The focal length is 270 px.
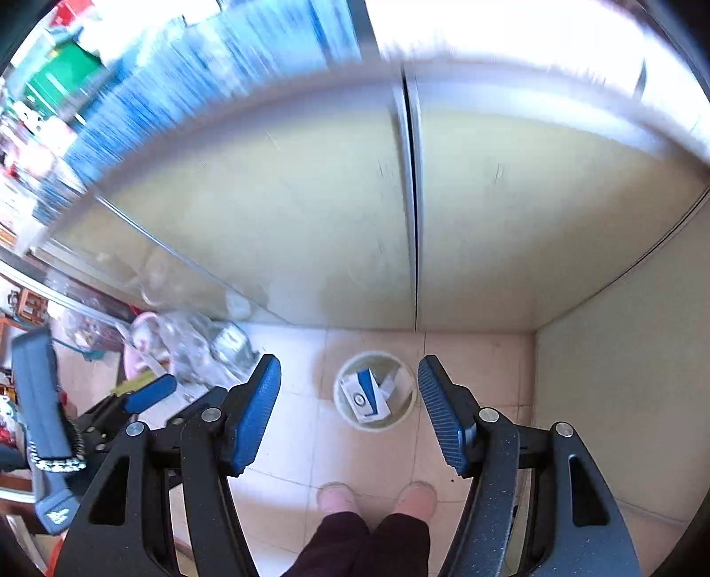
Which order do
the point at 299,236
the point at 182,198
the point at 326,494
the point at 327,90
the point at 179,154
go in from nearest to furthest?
1. the point at 327,90
2. the point at 179,154
3. the point at 182,198
4. the point at 299,236
5. the point at 326,494

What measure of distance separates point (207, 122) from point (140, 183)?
0.114m

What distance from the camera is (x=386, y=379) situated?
1.844 ft

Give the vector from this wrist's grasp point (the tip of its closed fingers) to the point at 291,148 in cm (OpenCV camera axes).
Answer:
(-3.5, -12.4, 1.8)

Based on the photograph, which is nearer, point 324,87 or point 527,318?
point 324,87

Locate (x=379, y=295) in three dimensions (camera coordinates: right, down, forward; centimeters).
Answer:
(5.0, 0.3, 42.7)

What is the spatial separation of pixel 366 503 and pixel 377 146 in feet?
2.723

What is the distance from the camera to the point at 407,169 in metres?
0.159

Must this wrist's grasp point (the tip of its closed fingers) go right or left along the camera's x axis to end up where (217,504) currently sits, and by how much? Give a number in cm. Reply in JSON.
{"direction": "left", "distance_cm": 3.0}

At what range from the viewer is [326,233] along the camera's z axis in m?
0.253

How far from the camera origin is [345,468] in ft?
2.156

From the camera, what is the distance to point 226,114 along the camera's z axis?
4.12 inches

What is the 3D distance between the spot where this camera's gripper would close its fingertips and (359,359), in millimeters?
458

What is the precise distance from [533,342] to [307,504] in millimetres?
811

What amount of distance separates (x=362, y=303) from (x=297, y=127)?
377 mm

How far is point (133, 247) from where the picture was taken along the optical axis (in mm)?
311

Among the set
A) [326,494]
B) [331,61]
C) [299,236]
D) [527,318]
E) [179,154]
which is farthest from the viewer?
[326,494]

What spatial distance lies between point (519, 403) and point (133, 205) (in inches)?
34.37

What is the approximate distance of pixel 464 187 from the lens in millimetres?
164

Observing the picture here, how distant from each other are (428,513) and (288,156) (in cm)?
81.7

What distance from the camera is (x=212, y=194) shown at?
195 millimetres

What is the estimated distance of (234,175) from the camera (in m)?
0.173

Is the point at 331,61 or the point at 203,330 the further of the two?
the point at 203,330

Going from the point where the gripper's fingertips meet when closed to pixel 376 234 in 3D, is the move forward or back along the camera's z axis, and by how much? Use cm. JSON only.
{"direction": "forward", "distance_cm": 11.7}

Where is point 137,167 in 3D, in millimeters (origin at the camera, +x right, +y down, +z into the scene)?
(-152, -91, 138)

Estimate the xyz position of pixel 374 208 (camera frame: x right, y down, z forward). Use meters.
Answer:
(0.022, -0.066, 0.207)

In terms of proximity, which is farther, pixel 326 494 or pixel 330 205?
pixel 326 494
